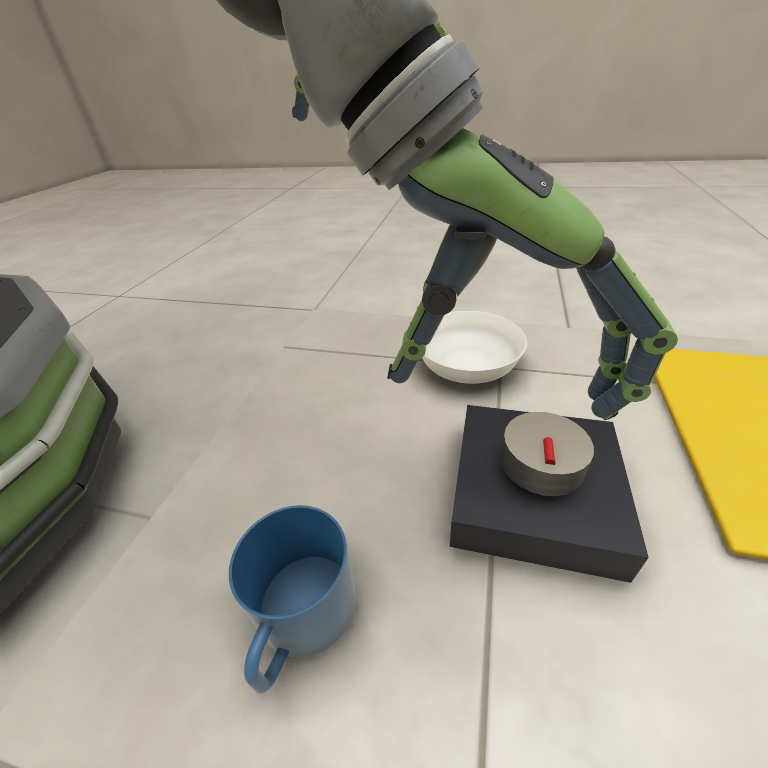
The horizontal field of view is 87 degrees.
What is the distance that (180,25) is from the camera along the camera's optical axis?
2146 millimetres

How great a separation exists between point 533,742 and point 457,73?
17.24 inches

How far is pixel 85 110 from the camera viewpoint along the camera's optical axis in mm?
2558

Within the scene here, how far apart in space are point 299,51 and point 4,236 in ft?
7.375

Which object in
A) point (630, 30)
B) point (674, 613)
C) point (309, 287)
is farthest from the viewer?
point (630, 30)

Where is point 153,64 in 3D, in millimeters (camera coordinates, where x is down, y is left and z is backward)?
(-1829, 1319, -2296)

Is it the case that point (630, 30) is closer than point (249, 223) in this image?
No

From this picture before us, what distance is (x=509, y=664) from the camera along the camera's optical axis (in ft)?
1.158

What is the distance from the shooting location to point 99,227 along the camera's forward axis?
1.703 metres

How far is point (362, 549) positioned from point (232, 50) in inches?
107.68

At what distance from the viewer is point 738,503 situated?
1.463ft

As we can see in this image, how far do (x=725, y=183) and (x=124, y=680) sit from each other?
7.689 feet

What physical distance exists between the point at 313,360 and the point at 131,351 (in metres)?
0.480

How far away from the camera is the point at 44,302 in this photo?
53.3 centimetres

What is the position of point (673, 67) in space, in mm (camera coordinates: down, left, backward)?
(-1412, -1291, -1789)

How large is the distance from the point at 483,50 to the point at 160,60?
1796 millimetres

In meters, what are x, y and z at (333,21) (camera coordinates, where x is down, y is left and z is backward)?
(-0.126, 0.018, -0.139)

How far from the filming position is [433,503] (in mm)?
484

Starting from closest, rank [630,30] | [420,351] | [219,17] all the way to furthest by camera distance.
[420,351]
[630,30]
[219,17]

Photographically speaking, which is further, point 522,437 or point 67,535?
point 67,535

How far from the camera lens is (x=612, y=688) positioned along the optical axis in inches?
13.20

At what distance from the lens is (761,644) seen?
1.158 ft

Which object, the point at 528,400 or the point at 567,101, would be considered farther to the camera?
the point at 567,101
